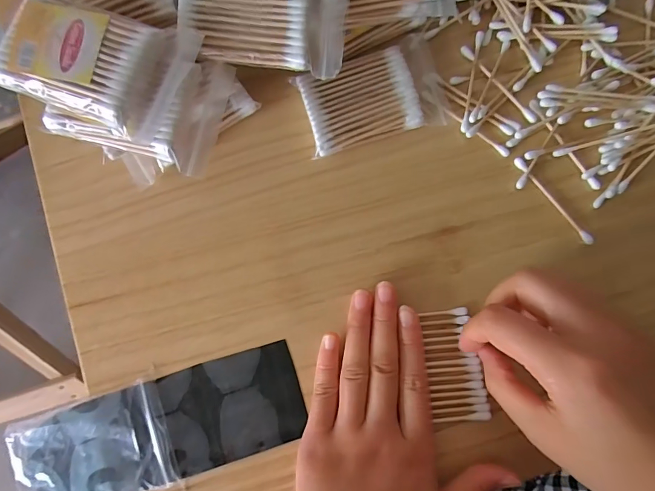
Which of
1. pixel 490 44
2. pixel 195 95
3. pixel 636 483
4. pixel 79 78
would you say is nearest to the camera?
pixel 636 483

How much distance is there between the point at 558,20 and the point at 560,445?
25.3cm

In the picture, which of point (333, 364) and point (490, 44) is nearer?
point (333, 364)

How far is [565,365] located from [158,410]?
227mm

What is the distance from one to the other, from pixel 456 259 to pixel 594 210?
0.096 meters

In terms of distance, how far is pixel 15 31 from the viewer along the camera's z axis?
0.198m

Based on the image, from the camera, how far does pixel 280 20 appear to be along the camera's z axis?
21.5 cm

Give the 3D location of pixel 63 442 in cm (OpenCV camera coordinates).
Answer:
(-16.4, 12.2, 25.0)

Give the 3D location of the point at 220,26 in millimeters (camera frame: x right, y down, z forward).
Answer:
(-57, -117, 215)

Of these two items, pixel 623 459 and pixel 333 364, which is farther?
pixel 333 364

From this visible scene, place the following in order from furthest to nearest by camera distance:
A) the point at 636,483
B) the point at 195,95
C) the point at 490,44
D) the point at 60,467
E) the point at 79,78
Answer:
1. the point at 490,44
2. the point at 60,467
3. the point at 195,95
4. the point at 79,78
5. the point at 636,483

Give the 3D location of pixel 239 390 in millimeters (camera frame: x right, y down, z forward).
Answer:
(-55, 91, 251)

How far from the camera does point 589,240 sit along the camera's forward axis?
0.259 m

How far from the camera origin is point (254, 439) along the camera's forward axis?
0.248 metres

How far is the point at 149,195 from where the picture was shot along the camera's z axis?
267 mm

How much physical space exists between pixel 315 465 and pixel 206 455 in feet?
0.242

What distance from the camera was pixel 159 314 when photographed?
260 mm

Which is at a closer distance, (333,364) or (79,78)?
(79,78)

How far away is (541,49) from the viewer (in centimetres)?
27.1

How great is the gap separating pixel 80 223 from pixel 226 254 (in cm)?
10.0

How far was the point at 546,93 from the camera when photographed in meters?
0.257

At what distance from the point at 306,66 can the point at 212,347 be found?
179 mm

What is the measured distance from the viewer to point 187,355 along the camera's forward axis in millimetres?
257
